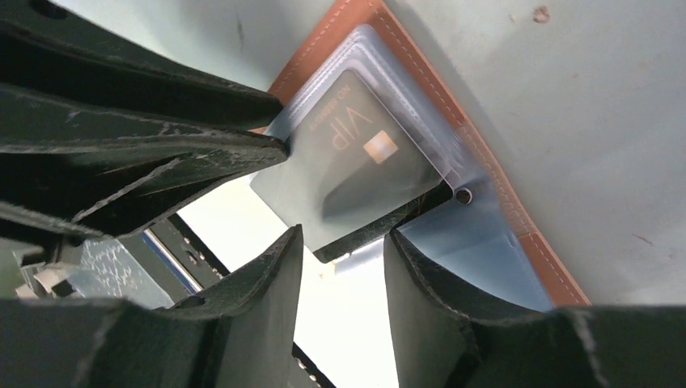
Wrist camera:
camera to point <244, 102> distance pls
a) 13.7 centimetres
b) 29.1 centimetres
c) 61.7 centimetres
a

From the camera, how far is point <633, 141>?
a) 4.4 centimetres
b) 9.5 centimetres
b

Point <538, 239> closer than point <343, 321>?
a) No
b) Yes
b

please estimate depth for point <423, 58>
a) 11.4 centimetres
b) 6.8 centimetres
a

